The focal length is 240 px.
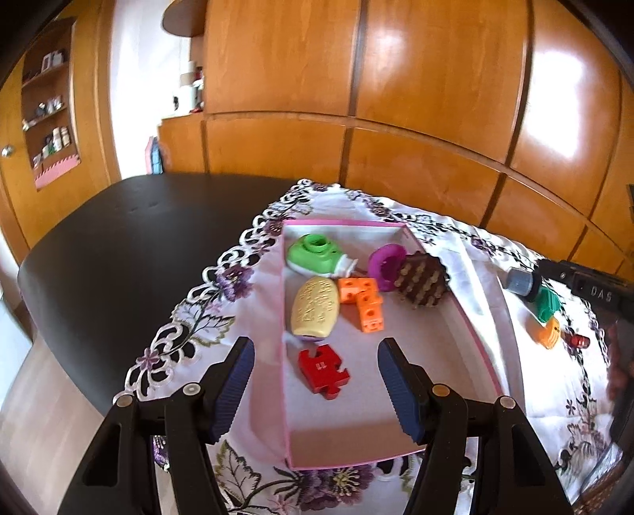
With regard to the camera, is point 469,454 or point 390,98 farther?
point 390,98

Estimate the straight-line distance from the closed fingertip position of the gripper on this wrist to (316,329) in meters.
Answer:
0.075

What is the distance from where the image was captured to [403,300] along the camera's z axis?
264mm

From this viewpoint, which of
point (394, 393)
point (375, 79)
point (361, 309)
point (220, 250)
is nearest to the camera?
point (394, 393)

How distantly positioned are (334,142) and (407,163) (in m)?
0.167

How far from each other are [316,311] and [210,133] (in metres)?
0.577

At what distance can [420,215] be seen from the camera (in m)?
0.449

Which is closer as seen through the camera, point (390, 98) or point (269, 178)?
point (390, 98)

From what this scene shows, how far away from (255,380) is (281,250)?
149mm

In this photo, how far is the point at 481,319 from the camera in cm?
25.8

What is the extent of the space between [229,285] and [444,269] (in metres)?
0.238

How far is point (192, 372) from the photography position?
0.606ft

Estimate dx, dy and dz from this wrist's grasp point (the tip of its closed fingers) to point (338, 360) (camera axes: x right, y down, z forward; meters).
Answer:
(0.019, 0.034, 0.061)

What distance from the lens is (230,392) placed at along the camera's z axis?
8.0cm

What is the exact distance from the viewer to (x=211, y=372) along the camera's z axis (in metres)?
0.082

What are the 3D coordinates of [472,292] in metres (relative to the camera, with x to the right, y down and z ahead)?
(0.223, 0.023, 0.293)

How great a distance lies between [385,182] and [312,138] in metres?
0.193

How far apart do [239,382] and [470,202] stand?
59.9 cm

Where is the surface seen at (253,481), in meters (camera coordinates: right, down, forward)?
(-0.045, 0.149, 0.126)

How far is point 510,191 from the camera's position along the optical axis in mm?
418

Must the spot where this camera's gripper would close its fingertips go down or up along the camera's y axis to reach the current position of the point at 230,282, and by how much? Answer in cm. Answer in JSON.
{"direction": "up", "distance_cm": 2.9}

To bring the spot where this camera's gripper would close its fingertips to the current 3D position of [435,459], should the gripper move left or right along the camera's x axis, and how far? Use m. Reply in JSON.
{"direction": "right", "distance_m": 0.031}

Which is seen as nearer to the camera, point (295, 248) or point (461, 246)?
point (295, 248)

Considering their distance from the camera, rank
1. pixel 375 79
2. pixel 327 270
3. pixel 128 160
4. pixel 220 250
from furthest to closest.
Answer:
1. pixel 128 160
2. pixel 375 79
3. pixel 220 250
4. pixel 327 270

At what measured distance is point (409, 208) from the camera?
0.469m

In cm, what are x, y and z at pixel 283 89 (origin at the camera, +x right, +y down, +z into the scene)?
(-6.8, -41.2, 41.6)

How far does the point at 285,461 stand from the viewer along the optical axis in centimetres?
13.9
